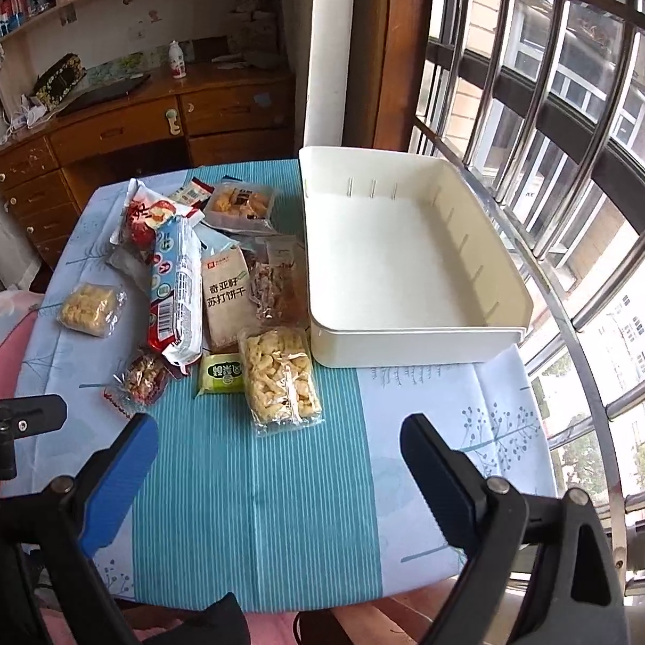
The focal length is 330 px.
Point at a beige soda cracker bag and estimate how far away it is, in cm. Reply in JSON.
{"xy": [225, 300], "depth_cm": 35.6}
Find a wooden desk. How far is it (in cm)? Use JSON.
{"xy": [129, 135], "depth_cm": 84.2}
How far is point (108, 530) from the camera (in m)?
0.069
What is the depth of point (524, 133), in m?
0.295
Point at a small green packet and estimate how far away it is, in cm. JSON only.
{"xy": [221, 377], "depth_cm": 31.6}
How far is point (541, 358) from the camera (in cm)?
33.8
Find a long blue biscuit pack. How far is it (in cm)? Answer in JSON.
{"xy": [174, 284], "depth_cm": 30.5}
